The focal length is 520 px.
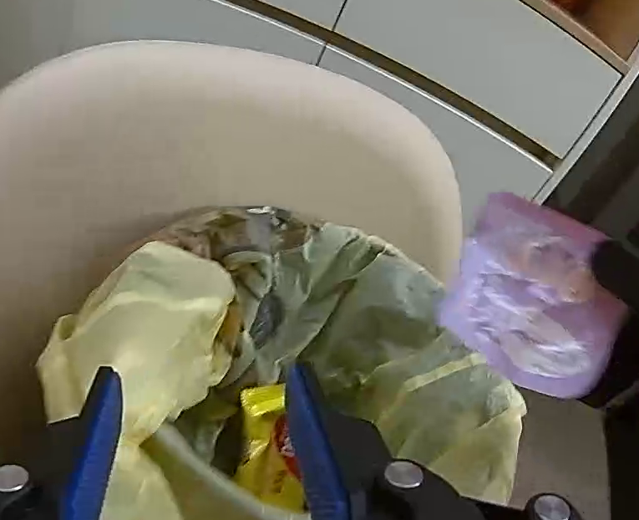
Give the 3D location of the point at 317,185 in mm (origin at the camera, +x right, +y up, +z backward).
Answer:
(0, 47, -324)

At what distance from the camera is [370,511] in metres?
0.074

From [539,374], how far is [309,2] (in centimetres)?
62.8

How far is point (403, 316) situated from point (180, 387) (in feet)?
0.571

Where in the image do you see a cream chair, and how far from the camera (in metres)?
(190, 126), 0.267 metres

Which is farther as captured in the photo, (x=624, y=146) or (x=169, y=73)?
(x=624, y=146)

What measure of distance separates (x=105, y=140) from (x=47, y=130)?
3.1 centimetres

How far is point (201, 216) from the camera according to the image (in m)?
0.288

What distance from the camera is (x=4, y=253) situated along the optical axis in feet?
0.742

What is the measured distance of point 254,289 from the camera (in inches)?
12.11

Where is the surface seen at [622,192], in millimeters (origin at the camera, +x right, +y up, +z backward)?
(1597, 329, -2308)

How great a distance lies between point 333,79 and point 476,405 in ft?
0.692

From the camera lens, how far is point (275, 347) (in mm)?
336

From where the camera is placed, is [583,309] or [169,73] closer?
[583,309]

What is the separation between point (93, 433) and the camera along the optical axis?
85 mm

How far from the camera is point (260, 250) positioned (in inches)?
11.86

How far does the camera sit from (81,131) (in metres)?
0.231

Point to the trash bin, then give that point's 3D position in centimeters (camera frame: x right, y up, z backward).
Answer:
[222,482], at (-3.1, -7.8, -16.5)

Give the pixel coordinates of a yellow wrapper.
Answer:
(273, 444)

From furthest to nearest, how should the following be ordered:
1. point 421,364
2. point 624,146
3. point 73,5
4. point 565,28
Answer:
point 624,146, point 73,5, point 565,28, point 421,364
